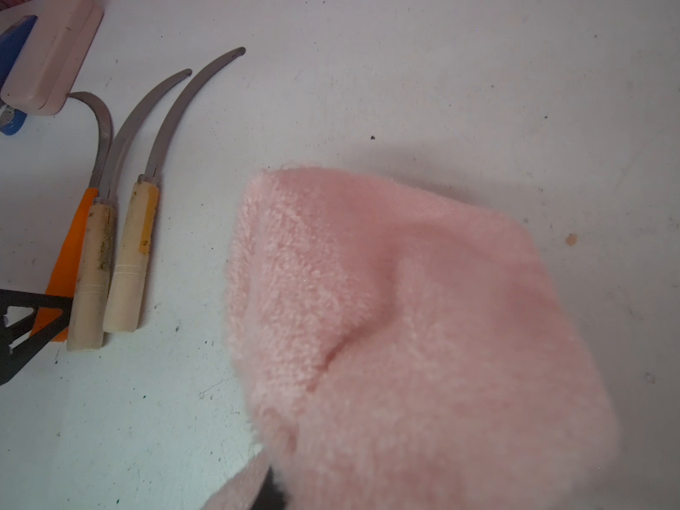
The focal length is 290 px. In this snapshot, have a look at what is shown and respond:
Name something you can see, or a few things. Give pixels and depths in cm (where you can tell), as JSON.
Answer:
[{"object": "pale pink rag", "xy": [400, 309]}, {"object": "orange handle", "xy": [69, 256], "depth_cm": 27.4}]

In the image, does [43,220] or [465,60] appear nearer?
[465,60]

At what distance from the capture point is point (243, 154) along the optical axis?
0.872 ft

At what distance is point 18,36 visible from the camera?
358 millimetres

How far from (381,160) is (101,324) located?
0.917ft

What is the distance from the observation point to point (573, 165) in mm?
194

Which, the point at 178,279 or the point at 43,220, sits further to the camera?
the point at 43,220

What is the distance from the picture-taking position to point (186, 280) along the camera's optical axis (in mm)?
248

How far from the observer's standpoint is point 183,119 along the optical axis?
0.971ft

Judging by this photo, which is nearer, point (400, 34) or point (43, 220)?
point (400, 34)

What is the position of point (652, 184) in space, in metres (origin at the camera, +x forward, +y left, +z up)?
(0.181, -0.190, 0.040)

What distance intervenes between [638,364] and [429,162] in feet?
0.54

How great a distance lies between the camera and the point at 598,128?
0.20 meters

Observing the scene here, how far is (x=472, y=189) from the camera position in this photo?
207 mm

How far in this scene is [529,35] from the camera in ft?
0.74

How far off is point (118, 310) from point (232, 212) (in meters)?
0.12

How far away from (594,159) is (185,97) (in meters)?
0.36

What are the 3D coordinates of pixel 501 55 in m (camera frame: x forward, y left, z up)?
(0.227, -0.125, 0.145)
